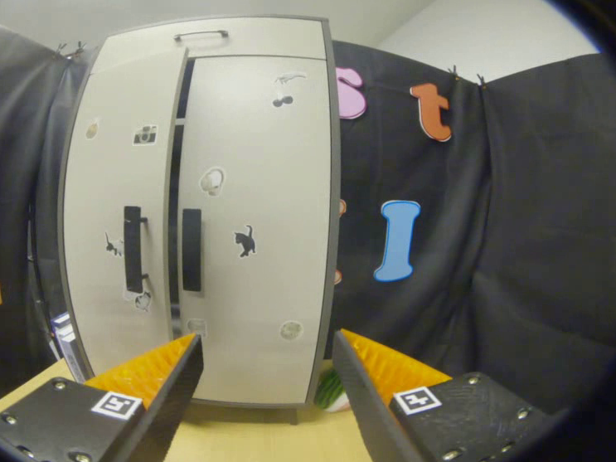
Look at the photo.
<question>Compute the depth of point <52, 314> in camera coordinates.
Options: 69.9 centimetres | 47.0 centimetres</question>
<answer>47.0 centimetres</answer>
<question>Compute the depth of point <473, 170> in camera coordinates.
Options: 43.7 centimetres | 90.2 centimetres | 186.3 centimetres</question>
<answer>90.2 centimetres</answer>
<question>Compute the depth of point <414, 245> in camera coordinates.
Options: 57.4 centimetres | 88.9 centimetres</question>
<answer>88.9 centimetres</answer>
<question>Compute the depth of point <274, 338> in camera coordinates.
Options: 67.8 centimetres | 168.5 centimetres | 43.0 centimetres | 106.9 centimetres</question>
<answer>43.0 centimetres</answer>
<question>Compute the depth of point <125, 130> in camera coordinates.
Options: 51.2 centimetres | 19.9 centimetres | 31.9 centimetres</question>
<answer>31.9 centimetres</answer>
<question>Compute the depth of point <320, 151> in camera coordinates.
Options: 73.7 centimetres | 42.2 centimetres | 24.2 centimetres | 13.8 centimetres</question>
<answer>42.2 centimetres</answer>
